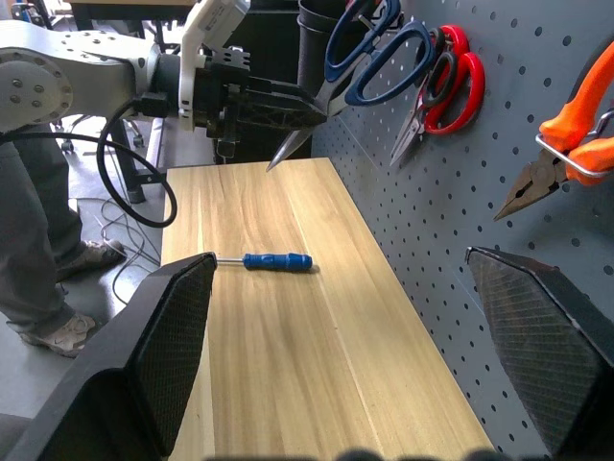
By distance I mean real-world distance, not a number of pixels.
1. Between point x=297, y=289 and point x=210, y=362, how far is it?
About 5 inches apart.
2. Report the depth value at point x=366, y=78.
Its depth is about 11 inches.
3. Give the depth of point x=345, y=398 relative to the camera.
Estimated at 14 inches.
